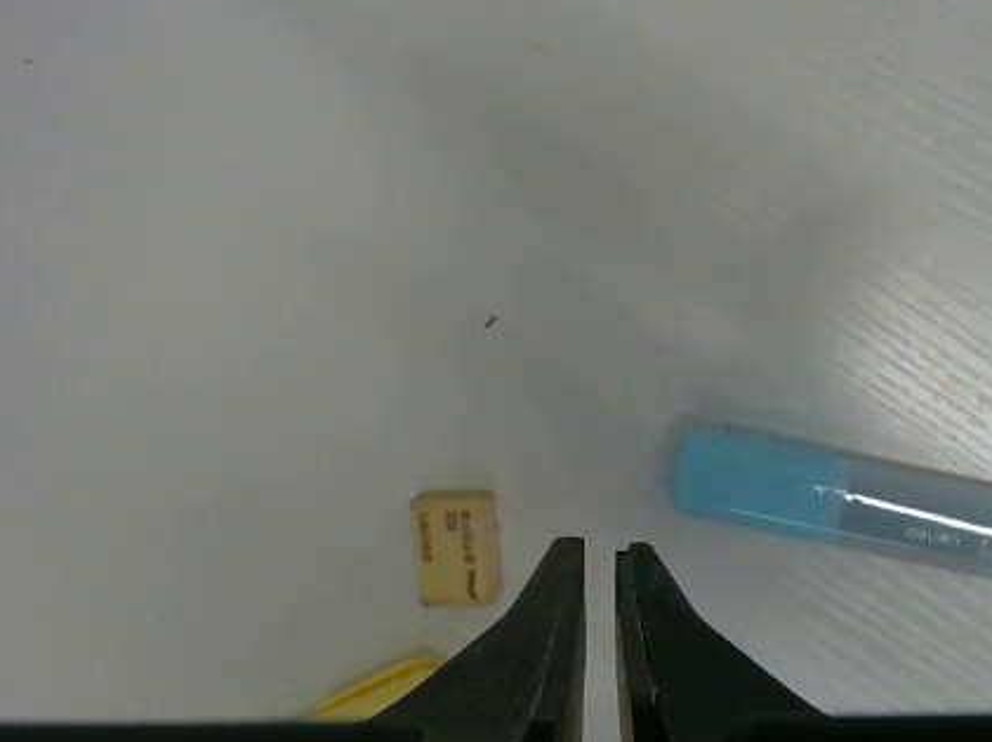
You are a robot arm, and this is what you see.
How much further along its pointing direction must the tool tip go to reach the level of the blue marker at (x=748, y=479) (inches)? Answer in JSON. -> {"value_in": 2.7}
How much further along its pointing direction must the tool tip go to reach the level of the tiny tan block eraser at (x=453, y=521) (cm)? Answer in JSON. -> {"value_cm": 7.2}
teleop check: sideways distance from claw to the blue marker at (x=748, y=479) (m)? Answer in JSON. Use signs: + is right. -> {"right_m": 0.038}
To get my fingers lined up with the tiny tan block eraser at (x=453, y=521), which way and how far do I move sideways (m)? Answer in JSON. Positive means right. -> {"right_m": -0.043}
